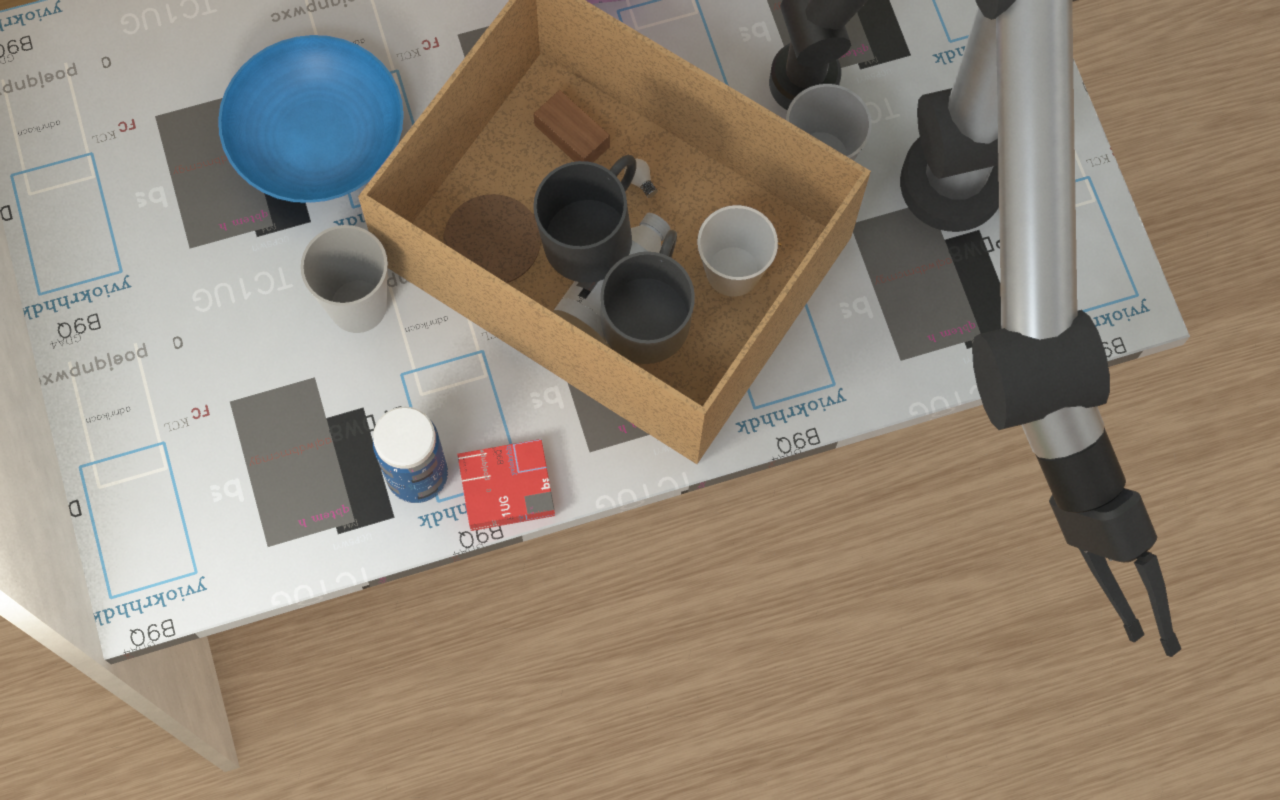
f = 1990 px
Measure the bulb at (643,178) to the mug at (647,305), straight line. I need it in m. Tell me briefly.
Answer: A string stretched from the bulb at (643,178) to the mug at (647,305) would measure 0.17 m.
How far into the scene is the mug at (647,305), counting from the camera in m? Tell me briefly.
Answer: The camera sees the mug at (647,305) at a depth of 2.00 m.
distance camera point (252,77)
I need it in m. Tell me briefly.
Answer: Point (252,77) appears at a camera distance of 2.12 m.
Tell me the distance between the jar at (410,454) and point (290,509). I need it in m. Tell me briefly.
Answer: The jar at (410,454) and point (290,509) sit about 0.19 m from each other.
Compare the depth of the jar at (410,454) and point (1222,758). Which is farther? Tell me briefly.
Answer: Of the jar at (410,454) and point (1222,758), the one sitting further away is point (1222,758).
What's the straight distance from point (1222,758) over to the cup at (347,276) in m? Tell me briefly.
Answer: The direct distance between point (1222,758) and the cup at (347,276) works out to 1.39 m.
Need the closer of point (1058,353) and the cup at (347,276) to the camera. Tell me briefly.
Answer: Of point (1058,353) and the cup at (347,276), the lower depth value goes to point (1058,353).
